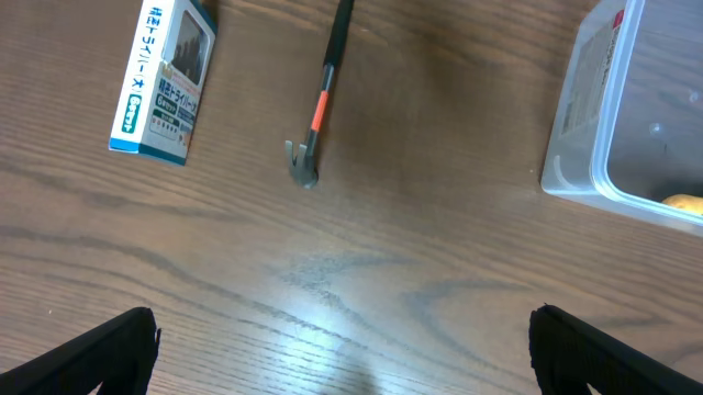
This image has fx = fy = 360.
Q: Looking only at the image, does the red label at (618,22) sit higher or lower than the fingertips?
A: Higher.
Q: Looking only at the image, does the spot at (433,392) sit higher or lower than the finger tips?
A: Lower.
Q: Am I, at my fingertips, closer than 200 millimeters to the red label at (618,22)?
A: No.
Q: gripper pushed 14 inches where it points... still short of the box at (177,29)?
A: No.
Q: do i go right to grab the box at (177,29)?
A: No.
